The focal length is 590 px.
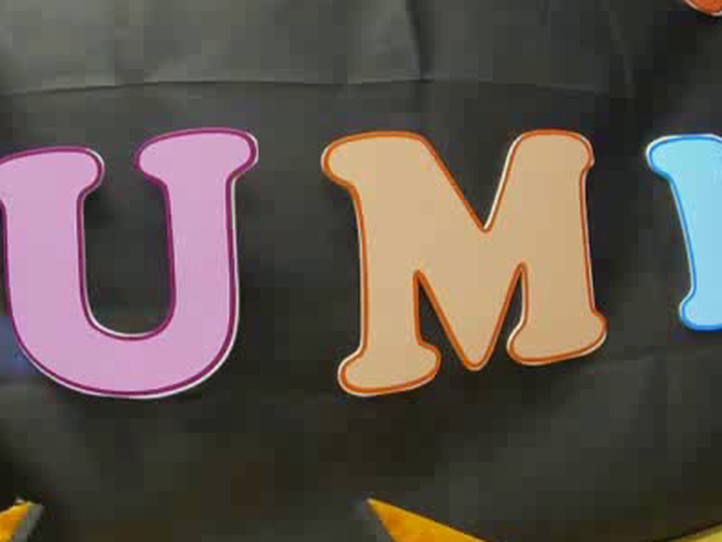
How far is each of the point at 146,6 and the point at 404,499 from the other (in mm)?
817

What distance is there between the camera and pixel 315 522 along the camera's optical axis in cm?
68.7

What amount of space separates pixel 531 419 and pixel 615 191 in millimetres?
367

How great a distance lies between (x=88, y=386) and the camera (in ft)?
2.087

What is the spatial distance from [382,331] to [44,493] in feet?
1.631

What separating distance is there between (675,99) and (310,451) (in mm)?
812

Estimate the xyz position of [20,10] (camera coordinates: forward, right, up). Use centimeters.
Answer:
(63.4, -45.0, 42.3)

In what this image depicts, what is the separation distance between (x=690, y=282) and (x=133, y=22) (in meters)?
0.894

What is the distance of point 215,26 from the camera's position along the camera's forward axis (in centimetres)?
69.5

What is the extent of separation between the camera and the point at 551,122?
0.771 m

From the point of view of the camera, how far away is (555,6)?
80.8 centimetres

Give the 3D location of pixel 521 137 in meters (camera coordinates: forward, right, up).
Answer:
(0.753, 0.224, 0.198)

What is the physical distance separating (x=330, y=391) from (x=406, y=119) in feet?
1.308

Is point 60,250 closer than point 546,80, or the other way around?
point 60,250

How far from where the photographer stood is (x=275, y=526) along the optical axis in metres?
0.681

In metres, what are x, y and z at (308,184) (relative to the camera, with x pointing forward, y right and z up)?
(0.697, -0.062, 0.118)

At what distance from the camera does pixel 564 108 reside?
77.9 cm

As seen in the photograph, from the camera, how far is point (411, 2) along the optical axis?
0.759m

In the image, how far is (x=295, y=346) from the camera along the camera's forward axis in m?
0.685
